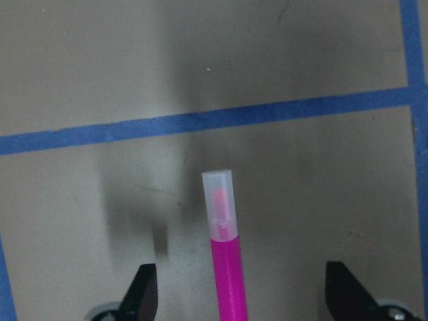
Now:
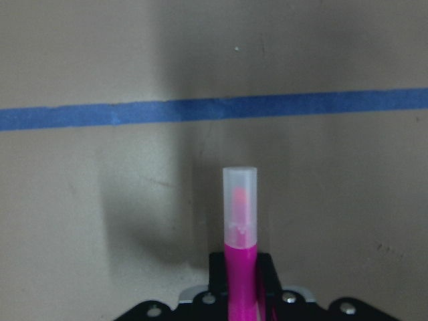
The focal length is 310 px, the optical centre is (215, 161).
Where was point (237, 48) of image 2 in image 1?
[208, 69]
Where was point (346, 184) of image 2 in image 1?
[315, 179]
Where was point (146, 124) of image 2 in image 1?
[136, 139]
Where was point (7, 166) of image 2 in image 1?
[19, 184]
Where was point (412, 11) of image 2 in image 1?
[360, 24]
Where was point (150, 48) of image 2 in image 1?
[135, 74]
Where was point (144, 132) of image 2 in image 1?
[134, 146]
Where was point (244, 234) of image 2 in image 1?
[225, 228]
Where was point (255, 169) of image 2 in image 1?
[229, 172]
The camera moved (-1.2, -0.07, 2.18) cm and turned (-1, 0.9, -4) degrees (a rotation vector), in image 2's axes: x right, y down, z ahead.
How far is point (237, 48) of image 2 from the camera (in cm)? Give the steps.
Match in image 1: (208, 69)
Lens distortion: small
Without the rotation = (208, 69) rotated by (1, -0.9, 4) degrees = (210, 63)
Parallax in x = 210 - 237 = -27 px
Pixels from centre = 210 - 215 = -5 px
Depth = (focal length * move right - pixels from centre * move ahead) / parallax = (310 * (-1.2) - (-5) * 2.18) / (-27) = (-372 - (-10.9)) / (-27) = -361.1 / (-27) = 13.4 cm
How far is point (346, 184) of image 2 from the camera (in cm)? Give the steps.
Match in image 1: (315, 179)
Lens distortion: small
Without the rotation = (315, 179) rotated by (1, -0.9, 4) degrees = (308, 180)
Parallax in x = 308 - 346 = -38 px
Pixels from centre = 308 - 215 = 93 px
Depth = (focal length * move right - pixels from centre * move ahead) / parallax = (310 * (-1.2) - 93 * 2.18) / (-38) = (-372 - 202.74) / (-38) = -574.74 / (-38) = 15.1 cm
